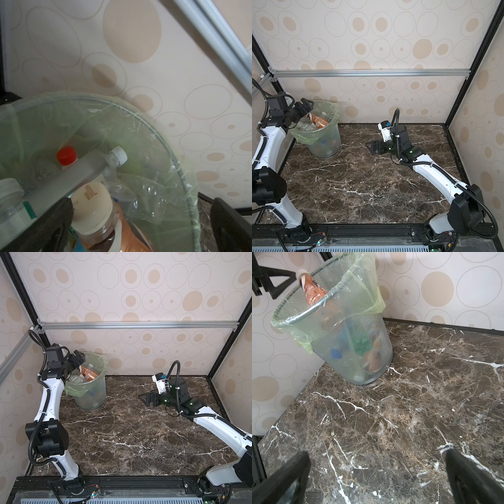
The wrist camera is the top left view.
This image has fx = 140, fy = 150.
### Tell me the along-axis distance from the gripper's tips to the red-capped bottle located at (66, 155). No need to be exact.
~0.15 metres.

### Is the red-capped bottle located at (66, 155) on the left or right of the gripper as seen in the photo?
Left.

